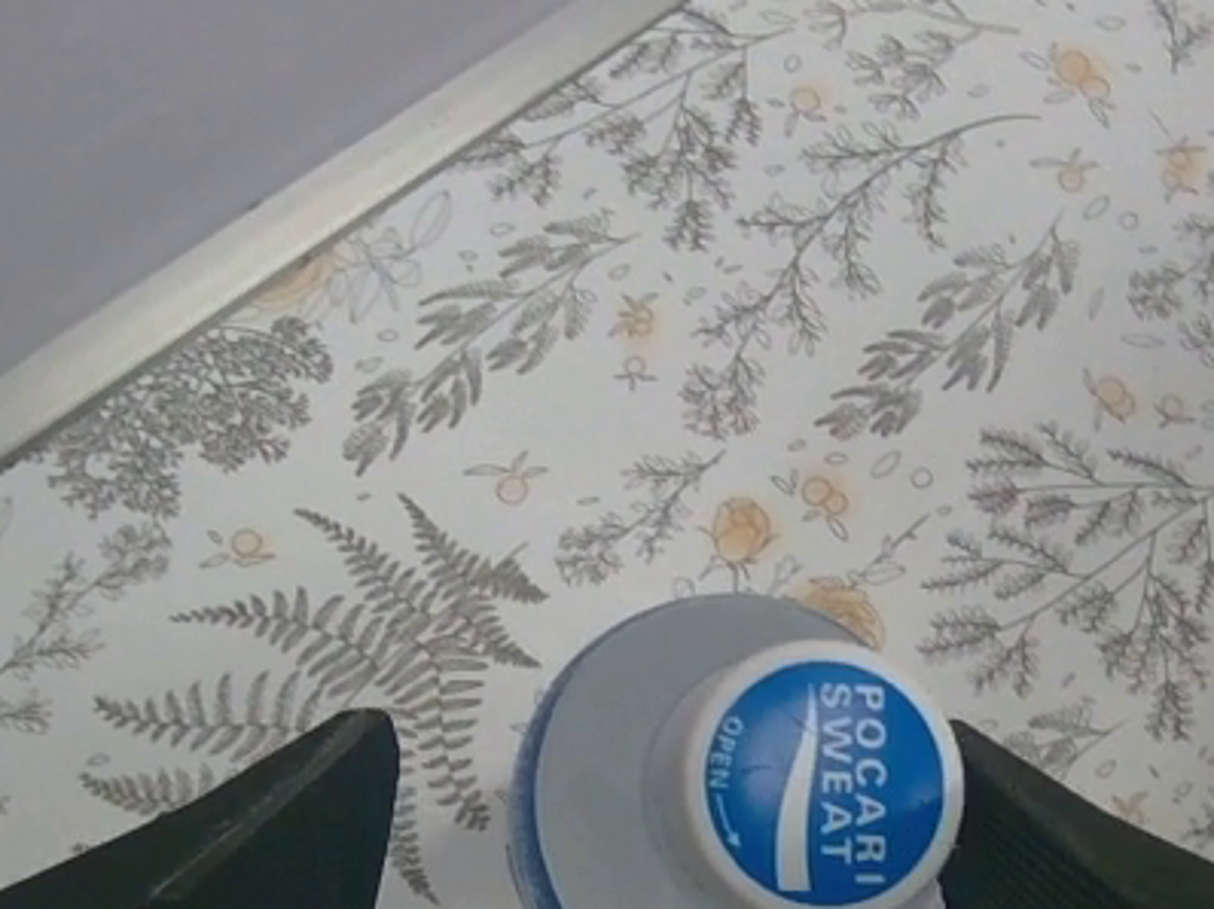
How wide should I open the fingers to get around the blue label? [centimetres] Just the number. 2.4
